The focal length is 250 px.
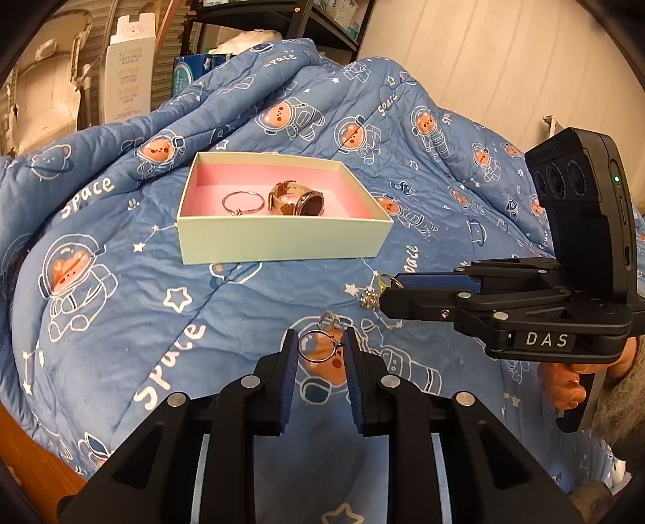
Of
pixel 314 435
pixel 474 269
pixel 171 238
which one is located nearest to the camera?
pixel 314 435

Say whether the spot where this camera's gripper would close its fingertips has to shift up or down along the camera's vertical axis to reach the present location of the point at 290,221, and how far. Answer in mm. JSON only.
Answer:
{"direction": "up", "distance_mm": 75}

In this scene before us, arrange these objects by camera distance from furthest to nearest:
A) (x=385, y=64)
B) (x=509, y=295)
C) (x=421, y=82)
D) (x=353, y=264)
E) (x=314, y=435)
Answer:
(x=421, y=82) → (x=385, y=64) → (x=353, y=264) → (x=314, y=435) → (x=509, y=295)

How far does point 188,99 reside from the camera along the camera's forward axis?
0.307 m

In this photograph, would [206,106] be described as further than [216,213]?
Yes

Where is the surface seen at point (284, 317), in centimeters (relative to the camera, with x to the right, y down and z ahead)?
(-2.8, 3.5, 18.4)

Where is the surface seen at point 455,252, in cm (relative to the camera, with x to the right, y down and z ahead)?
(19.7, -2.9, 32.7)

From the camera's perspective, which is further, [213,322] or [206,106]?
[206,106]

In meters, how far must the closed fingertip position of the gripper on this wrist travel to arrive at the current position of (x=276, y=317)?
0.062

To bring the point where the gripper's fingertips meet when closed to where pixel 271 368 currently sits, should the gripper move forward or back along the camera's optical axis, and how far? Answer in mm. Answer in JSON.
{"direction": "back", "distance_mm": 41}

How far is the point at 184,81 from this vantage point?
390mm

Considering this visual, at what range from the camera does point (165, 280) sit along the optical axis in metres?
0.171

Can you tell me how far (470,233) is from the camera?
379mm

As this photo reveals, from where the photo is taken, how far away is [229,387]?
0.244ft

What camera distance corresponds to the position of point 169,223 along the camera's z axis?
0.708 feet

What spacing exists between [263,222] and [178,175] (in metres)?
0.200

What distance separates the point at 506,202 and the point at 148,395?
2.454ft

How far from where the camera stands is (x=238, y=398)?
0.227 ft

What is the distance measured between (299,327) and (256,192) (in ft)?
0.665

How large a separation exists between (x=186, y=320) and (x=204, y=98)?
41.8 centimetres

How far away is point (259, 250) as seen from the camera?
0.690 feet

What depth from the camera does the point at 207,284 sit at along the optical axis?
7.29 inches

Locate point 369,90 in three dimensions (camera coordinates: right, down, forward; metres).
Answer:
(0.089, -0.343, 0.372)

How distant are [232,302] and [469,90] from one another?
1523 mm

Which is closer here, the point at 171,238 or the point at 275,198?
the point at 171,238

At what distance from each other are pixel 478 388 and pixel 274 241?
8.86 inches

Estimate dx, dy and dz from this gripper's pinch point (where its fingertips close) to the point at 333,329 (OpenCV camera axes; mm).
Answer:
(9, 10, 57)
